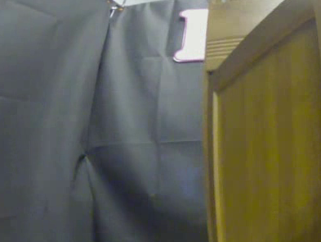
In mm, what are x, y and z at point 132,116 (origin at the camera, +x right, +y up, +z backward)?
(-120, 26, -1121)

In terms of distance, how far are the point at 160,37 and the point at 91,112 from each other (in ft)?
1.606

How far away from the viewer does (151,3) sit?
4.278 ft

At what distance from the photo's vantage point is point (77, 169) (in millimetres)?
1054

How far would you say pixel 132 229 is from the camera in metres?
1.016

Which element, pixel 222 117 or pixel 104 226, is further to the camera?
pixel 104 226

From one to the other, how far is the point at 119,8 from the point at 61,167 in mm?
972

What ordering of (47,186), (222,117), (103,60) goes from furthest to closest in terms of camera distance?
(103,60), (47,186), (222,117)

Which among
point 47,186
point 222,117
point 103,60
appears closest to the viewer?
point 222,117

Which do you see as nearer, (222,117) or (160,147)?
(222,117)

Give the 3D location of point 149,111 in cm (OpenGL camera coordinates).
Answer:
(-4.9, 4.3, -110.0)

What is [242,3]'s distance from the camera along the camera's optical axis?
1.365 feet

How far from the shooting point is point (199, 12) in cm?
115.9

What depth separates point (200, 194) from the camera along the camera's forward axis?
3.094 feet

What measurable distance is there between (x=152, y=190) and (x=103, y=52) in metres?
0.794

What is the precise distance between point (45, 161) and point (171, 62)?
2.216ft

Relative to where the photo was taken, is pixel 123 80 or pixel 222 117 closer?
pixel 222 117

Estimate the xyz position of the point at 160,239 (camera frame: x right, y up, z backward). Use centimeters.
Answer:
(-2.9, -53.1, -96.9)

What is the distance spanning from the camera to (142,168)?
104.9 centimetres

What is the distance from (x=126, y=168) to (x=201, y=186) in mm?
332

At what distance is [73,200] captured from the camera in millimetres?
967

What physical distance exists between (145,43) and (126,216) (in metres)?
0.865

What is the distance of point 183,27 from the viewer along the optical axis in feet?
3.846
